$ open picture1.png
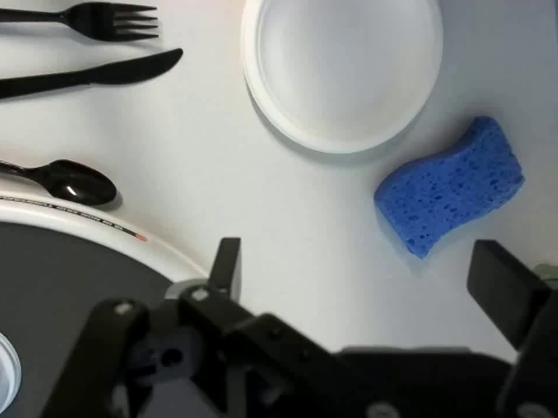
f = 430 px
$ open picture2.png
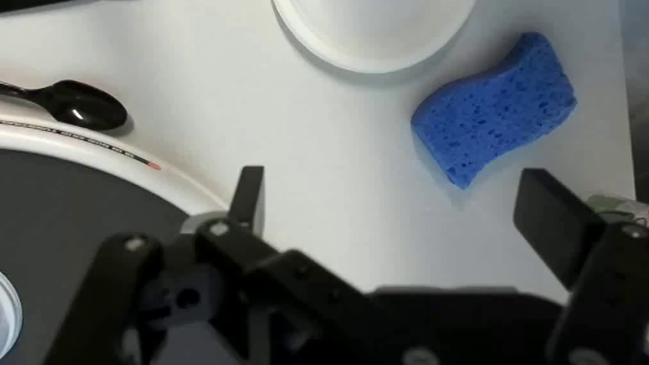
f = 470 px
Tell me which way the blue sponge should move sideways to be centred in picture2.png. Left.
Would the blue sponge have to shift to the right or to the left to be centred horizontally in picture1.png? Left.
